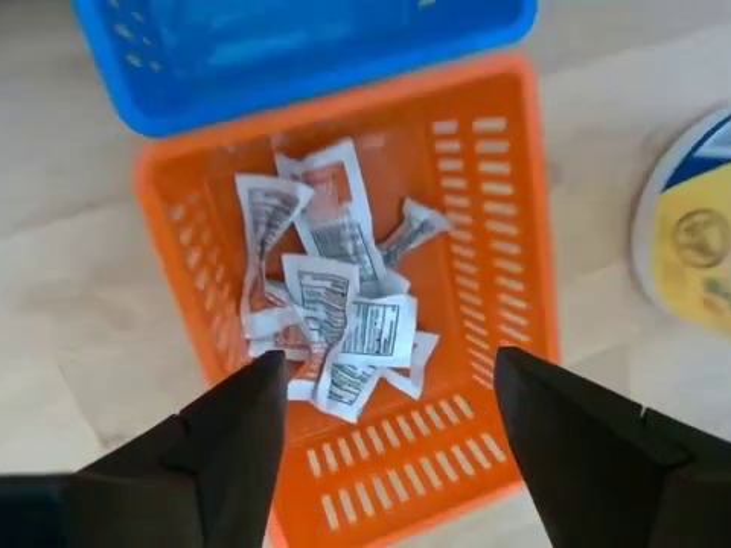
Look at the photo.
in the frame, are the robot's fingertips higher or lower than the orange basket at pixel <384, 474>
In the frame, the robot's fingertips appear higher than the orange basket at pixel <384, 474>.
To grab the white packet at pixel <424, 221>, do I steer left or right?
Hmm, right.
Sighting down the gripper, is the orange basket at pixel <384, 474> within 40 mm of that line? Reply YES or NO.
NO
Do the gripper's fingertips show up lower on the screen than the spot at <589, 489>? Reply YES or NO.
NO.
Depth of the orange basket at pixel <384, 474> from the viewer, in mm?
That's 198 mm.
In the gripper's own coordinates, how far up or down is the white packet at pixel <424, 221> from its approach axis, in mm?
You need 10 mm up.
